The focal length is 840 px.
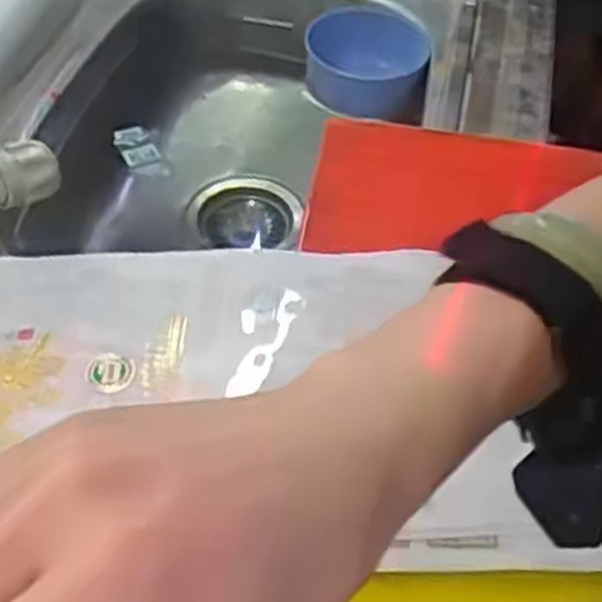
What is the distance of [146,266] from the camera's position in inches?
20.84

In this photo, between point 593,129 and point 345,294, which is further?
point 593,129

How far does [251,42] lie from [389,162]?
0.331 meters

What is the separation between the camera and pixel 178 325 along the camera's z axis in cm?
48.9

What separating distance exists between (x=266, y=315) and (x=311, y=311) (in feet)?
0.088

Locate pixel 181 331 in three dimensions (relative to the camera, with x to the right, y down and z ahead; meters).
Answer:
(-0.068, 0.018, 0.486)

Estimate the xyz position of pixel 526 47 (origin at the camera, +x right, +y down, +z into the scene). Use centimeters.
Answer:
(20.1, -22.6, 73.5)

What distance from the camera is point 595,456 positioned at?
26.8 centimetres

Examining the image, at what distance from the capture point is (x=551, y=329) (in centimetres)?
26.4

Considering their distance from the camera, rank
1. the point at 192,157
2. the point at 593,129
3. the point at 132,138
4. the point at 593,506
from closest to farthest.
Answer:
the point at 593,506, the point at 132,138, the point at 192,157, the point at 593,129

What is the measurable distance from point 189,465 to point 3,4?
57.4cm

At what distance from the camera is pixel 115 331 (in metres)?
0.493

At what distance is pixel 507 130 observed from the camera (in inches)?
25.95

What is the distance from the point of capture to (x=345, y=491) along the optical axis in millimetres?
212

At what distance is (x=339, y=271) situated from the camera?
1.708ft

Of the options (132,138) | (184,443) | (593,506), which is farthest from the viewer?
(132,138)

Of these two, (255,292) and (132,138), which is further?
(132,138)

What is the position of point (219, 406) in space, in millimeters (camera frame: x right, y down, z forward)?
(-23, 30, 234)

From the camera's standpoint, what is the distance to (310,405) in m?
0.234

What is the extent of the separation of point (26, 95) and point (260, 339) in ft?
1.073

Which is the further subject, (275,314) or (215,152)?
(215,152)

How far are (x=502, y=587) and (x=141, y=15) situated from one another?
604 millimetres

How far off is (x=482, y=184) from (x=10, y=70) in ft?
1.238
